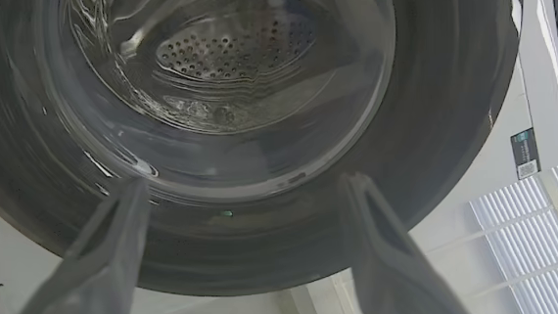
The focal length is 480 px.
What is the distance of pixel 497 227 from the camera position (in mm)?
1691

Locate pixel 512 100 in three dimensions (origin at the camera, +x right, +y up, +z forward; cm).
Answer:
(23.5, 5.7, 48.9)

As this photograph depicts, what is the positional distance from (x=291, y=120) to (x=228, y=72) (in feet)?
0.261

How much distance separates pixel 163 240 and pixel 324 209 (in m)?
0.164

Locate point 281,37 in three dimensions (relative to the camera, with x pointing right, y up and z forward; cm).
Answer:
(0.1, 11.3, 45.3)

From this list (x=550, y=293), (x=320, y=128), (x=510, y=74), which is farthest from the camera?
(x=550, y=293)

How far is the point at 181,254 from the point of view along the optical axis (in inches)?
19.05

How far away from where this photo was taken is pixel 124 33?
1.449 ft

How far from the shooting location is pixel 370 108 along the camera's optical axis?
0.443m

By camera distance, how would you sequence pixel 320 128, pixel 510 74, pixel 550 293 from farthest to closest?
pixel 550 293 > pixel 320 128 > pixel 510 74

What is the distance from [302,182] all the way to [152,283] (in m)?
0.188

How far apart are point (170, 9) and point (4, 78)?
153mm

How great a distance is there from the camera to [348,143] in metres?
0.461

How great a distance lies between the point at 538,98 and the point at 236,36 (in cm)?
31.3

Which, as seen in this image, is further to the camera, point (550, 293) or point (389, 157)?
point (550, 293)

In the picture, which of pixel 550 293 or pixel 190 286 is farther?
pixel 550 293

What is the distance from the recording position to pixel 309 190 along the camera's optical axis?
0.476 m

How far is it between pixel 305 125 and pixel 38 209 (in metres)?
0.268

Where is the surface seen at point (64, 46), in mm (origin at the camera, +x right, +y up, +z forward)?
(-194, 100, 423)

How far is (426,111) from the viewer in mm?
425

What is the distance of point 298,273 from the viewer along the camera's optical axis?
493 millimetres

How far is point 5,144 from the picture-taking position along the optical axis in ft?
1.344
